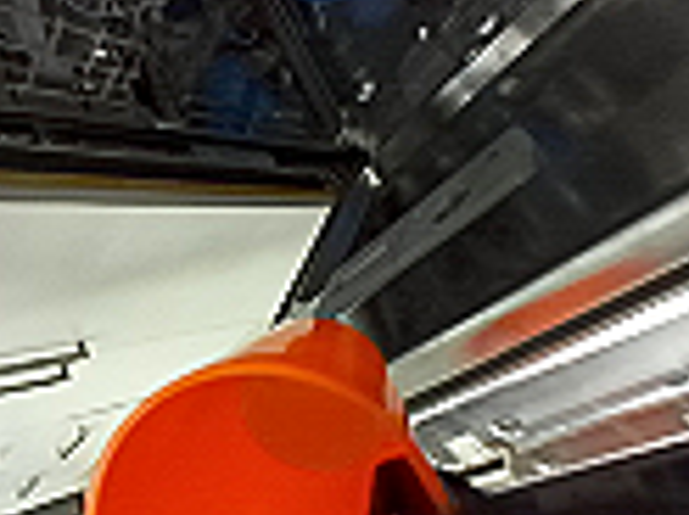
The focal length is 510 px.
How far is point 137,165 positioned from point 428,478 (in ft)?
1.784

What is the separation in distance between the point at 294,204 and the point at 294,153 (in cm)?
8.6

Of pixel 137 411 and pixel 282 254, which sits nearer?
pixel 137 411

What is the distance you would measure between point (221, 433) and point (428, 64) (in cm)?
72.0

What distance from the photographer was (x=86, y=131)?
55.3 cm

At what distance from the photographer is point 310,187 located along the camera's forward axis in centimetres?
75.8

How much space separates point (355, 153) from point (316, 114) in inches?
3.48

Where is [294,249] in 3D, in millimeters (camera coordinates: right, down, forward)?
(-84, -14, 845)

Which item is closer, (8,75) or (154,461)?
(154,461)

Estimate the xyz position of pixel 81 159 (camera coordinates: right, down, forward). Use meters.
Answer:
(-0.282, -0.105, 0.537)

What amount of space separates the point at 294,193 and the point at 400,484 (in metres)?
0.617

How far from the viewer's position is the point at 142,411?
5.78 inches

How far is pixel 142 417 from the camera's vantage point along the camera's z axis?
14.6 centimetres

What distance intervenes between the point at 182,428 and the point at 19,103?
52.8 cm

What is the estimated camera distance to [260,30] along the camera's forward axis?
0.826 metres

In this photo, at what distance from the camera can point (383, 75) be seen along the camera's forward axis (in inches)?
32.48

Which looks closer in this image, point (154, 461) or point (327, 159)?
point (154, 461)

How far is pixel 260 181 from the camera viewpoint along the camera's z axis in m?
0.710

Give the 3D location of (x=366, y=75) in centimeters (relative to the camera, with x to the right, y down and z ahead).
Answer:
(3.7, -30.4, 84.2)

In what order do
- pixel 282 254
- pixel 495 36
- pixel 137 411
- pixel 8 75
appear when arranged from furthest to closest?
pixel 282 254, pixel 495 36, pixel 8 75, pixel 137 411

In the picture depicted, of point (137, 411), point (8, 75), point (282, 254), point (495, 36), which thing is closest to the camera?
point (137, 411)

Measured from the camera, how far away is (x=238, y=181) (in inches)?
26.98

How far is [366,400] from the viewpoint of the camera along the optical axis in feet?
0.428
